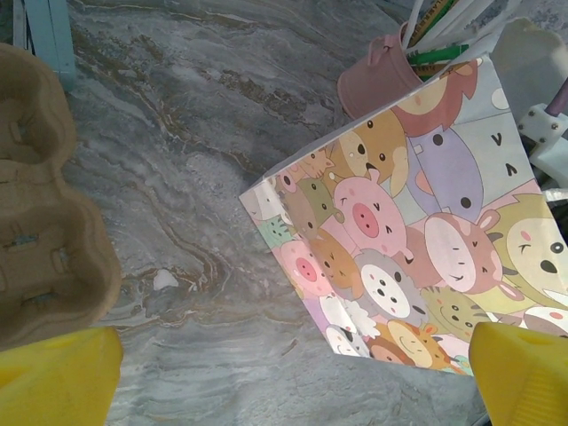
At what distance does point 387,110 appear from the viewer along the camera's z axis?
196 millimetres

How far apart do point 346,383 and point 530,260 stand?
0.926ft

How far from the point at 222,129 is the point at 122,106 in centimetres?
10.2

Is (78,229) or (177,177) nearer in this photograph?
(78,229)

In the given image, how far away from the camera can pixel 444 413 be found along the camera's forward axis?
47.0cm

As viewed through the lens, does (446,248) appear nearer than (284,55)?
Yes

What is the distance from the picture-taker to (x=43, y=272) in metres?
0.261

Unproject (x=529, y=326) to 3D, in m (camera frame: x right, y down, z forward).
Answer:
(0.138, 0.064, 0.197)

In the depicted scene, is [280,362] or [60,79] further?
[280,362]

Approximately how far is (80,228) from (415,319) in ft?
0.851

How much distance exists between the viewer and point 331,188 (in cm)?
26.0

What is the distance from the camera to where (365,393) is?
405 mm

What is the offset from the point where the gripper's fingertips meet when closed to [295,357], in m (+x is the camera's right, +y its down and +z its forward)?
(0.006, 0.116, 0.273)

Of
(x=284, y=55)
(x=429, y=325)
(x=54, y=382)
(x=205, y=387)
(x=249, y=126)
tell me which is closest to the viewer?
(x=54, y=382)

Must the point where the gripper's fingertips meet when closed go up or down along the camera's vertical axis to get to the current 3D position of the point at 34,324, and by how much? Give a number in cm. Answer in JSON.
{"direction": "down", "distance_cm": 3.6}

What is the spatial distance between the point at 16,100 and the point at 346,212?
27.3 centimetres

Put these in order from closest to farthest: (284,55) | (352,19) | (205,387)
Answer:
(205,387) → (284,55) → (352,19)

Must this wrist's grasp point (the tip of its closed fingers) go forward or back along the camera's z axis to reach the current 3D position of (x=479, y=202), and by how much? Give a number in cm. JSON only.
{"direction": "forward", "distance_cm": 8.6}

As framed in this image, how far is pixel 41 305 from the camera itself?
245 millimetres

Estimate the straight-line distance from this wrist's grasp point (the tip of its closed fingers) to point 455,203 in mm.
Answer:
138

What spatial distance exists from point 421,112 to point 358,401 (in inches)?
13.56

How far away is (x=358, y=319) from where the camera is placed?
1.065 ft

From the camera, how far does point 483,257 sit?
194mm

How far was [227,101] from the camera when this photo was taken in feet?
1.296

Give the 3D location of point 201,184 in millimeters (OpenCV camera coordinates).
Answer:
(-89, -30, 354)

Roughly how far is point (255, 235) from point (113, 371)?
0.933 ft

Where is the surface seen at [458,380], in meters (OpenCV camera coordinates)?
(0.248, 0.243, 0.503)
